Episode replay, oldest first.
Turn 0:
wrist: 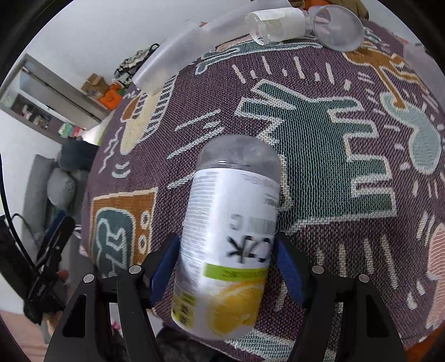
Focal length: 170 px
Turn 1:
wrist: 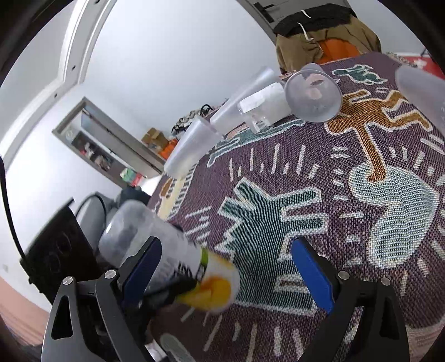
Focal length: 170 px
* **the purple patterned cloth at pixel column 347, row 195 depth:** 0.143 metres
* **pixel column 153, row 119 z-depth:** 2.227 metres
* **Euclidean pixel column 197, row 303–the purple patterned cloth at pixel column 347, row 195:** 0.181 metres
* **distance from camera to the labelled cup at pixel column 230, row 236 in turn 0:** 0.085 metres
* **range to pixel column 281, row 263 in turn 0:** 0.090 metres
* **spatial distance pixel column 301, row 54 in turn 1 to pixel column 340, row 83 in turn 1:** 0.643 metres
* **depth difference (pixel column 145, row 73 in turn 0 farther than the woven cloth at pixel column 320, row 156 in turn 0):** 0.093 metres
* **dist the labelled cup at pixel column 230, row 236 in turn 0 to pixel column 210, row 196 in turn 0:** 0.024 metres
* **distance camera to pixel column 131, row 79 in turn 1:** 1.635 metres
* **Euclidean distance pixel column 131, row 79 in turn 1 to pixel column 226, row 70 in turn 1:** 1.274 metres
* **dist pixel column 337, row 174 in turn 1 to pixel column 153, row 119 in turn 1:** 2.600 metres
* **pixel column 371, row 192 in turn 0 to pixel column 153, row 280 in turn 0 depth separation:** 0.040 metres
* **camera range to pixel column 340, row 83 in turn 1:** 0.227 metres
